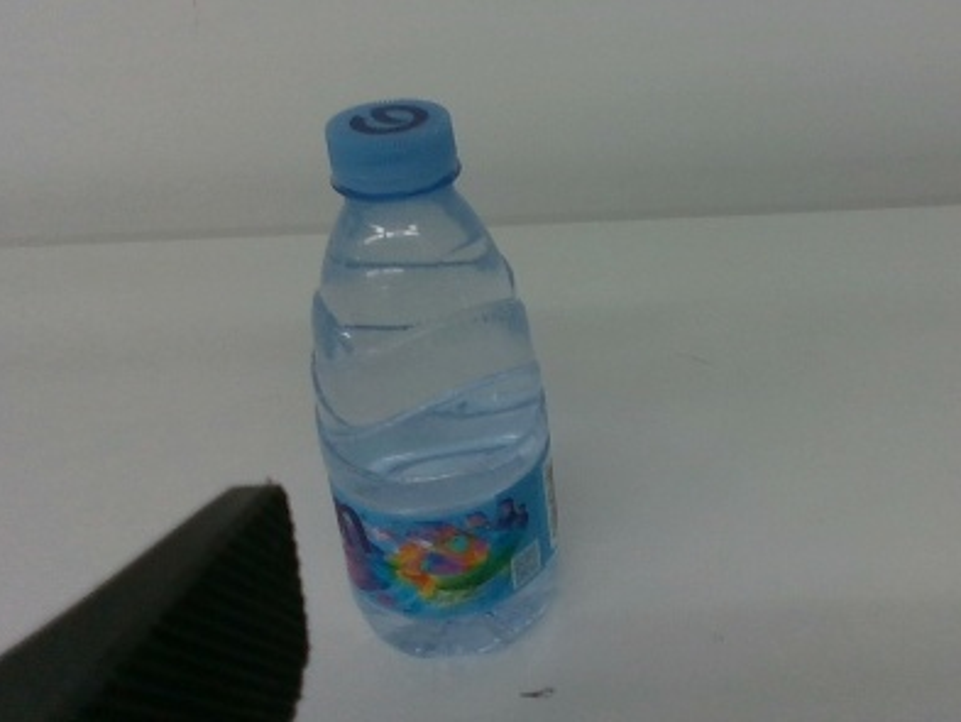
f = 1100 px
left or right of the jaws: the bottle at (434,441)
left
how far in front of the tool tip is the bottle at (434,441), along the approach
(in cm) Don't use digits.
sixteen centimetres
